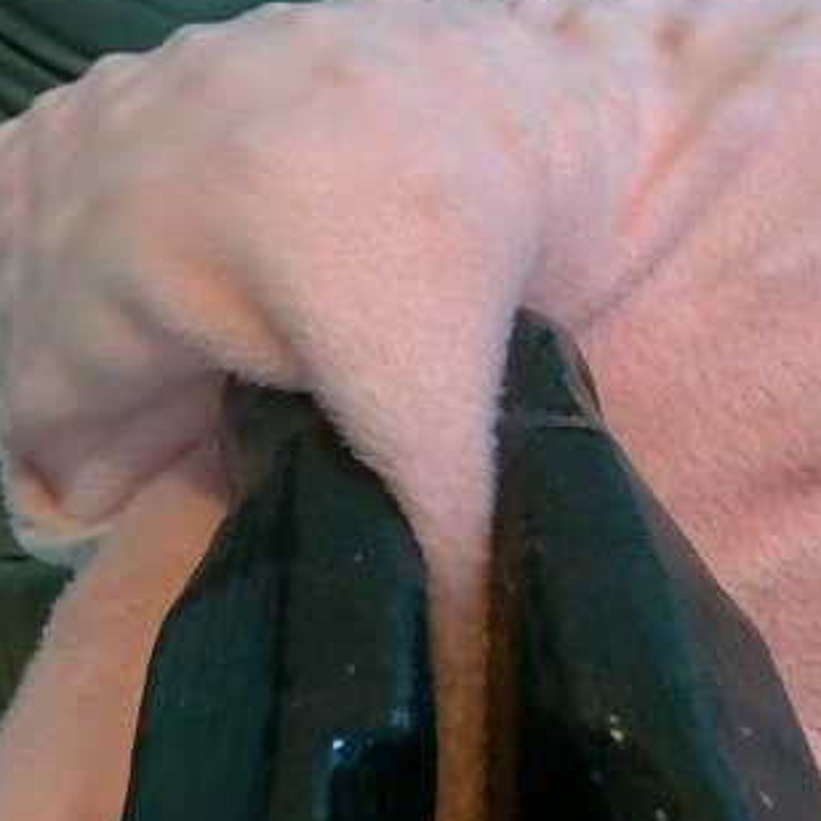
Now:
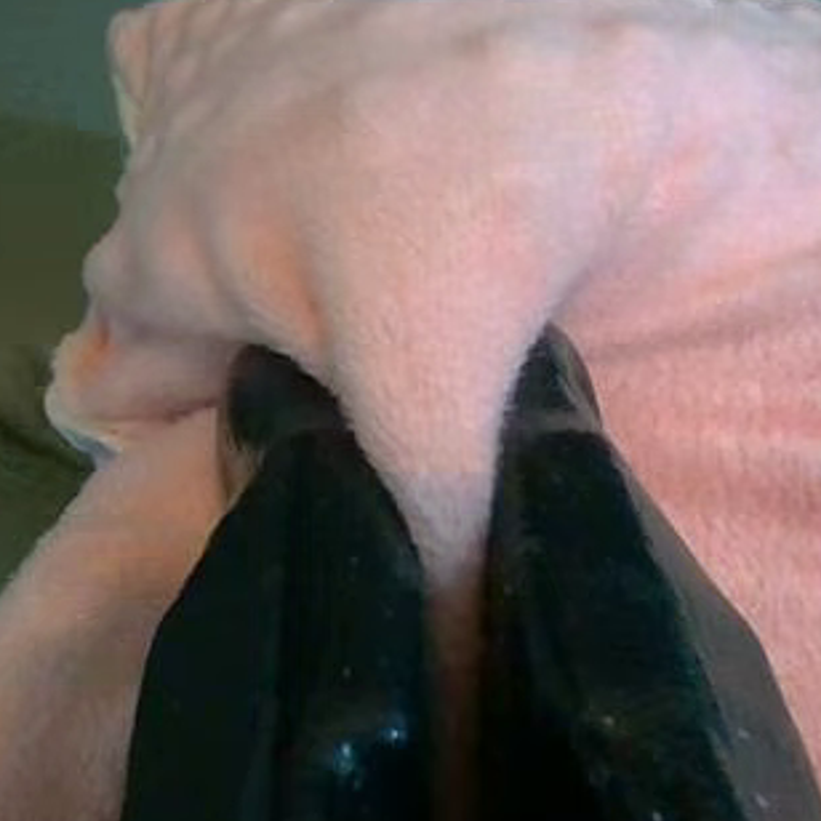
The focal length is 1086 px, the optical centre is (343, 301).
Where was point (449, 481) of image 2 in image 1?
moved
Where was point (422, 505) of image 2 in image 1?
moved
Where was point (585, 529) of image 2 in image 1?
on the gripper
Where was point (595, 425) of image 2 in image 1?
on the gripper
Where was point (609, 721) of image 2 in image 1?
on the gripper
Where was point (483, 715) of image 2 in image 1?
on the gripper
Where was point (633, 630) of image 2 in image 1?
on the gripper
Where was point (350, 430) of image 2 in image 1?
on the gripper
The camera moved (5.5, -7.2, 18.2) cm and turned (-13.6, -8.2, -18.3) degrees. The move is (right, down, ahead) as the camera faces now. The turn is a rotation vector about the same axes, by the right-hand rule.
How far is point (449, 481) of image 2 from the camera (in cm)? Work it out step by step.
Same point in image 1: it moved, so can't triangulate
Depth ≈ 7.0 cm
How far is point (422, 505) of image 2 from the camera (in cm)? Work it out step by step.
Same point in image 1: it moved, so can't triangulate
Depth ≈ 7.0 cm
